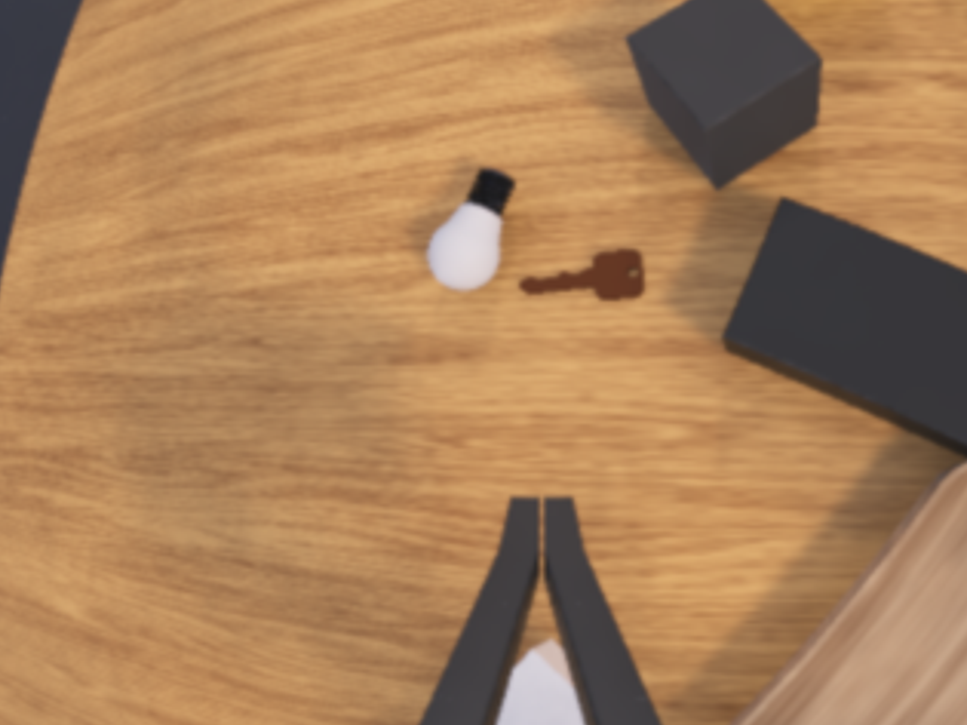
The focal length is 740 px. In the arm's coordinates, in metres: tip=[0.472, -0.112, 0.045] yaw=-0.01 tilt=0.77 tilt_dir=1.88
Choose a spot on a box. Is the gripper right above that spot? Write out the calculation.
Box: at (882, 327)
Spot straight below the gripper: (618, 512)
Error right in the picture: about 0.094 m
Error up in the picture: about 0.056 m
Picture right, in the arm's axes = (cos(yaw), sin(yaw)) = (cos(-0.01), sin(-0.01)) = (1.000, -0.010)
Picture up, in the arm's axes = (-sin(yaw), cos(yaw)) = (0.010, 1.000)
Move = error right * picture right + error up * picture up = 0.094 * (1.000, -0.010) + 0.056 * (0.010, 1.000) = (0.095, 0.055) m
Target = tip + move = (0.472, -0.112) + (0.095, 0.055) = (0.567, -0.057) m
Distance to move = sqrt(0.095^2 + 0.055^2) = 0.110 m
Lined up (within 0.02 m)? 0.110 >= 0.02, so no
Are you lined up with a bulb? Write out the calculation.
Bulb: at (474, 231)
Spot straight below the gripper: (618, 512)
Error right in the picture: about -0.048 m
Error up in the picture: about 0.103 m
Picture right, in the arm's axes = (cos(yaw), sin(yaw)) = (cos(-0.01), sin(-0.01)) = (1.000, -0.010)
Picture up, in the arm's axes = (-sin(yaw), cos(yaw)) = (0.010, 1.000)
Move = error right * picture right + error up * picture up = -0.048 * (1.000, -0.010) + 0.103 * (0.010, 1.000) = (-0.047, 0.103) m
Target = tip + move = (0.472, -0.112) + (-0.047, 0.103) = (0.425, -0.009) m
Distance to move = sqrt((-0.047)^2 + 0.103^2) = 0.113 m
Lined up (within 0.02 m)? 0.113 >= 0.02, so no
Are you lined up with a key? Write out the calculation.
Key: at (597, 278)
Spot straight below the gripper: (618, 512)
Error right in the picture: about -0.006 m
Error up in the picture: about 0.087 m
Picture right, in the arm's axes = (cos(yaw), sin(yaw)) = (cos(-0.01), sin(-0.01)) = (1.000, -0.010)
Picture up, in the arm's axes = (-sin(yaw), cos(yaw)) = (0.010, 1.000)
Move = error right * picture right + error up * picture up = -0.006 * (1.000, -0.010) + 0.087 * (0.010, 1.000) = (-0.005, 0.087) m
Target = tip + move = (0.472, -0.112) + (-0.005, 0.087) = (0.467, -0.025) m
Distance to move = sqrt((-0.005)^2 + 0.087^2) = 0.087 m
Lined up (within 0.02 m)? 0.087 >= 0.02, so no
